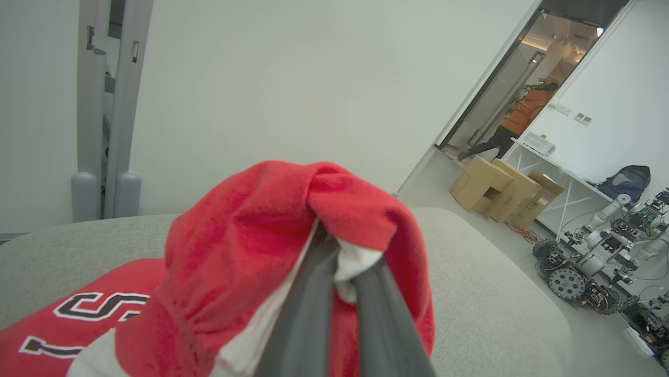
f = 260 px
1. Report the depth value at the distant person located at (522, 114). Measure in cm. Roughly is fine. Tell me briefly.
Around 325 cm.
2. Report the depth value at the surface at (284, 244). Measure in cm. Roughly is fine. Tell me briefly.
Around 9 cm.
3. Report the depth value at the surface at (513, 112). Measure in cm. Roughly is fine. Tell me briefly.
Around 333 cm.
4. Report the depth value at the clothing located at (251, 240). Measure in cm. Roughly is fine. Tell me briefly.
Around 9 cm.
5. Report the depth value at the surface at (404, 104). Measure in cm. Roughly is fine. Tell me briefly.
Around 81 cm.
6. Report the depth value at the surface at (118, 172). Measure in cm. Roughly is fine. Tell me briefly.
Around 52 cm.
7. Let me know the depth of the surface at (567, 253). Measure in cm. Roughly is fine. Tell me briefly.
The depth is 235 cm.
